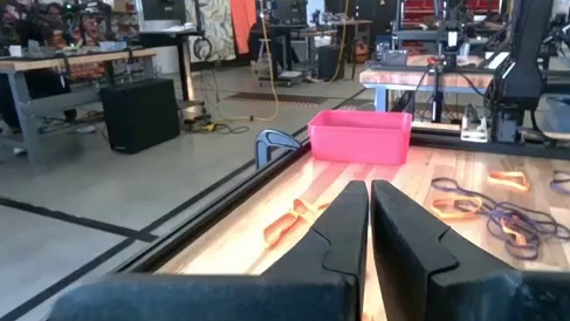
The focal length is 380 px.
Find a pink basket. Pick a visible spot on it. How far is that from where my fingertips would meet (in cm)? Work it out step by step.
Where the fingertips would meet: at (372, 199), depth ≈ 11.0 cm
Pink basket: at (356, 136), depth ≈ 66.1 cm
Ahead = object depth - fingertip depth = 66.1 - 11.0 = 55.1 cm
Right of the fingertips ≈ 2.3 cm
Down from the fingertips ≈ -1.4 cm
Total distance = sqrt(ahead^2 + right^2 + down^2) = sqrt(55.1^2 + 2.3^2 + (-1.4)^2) = 55.2 cm
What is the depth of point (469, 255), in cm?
6.3
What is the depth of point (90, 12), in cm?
347.0
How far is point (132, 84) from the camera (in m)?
3.30
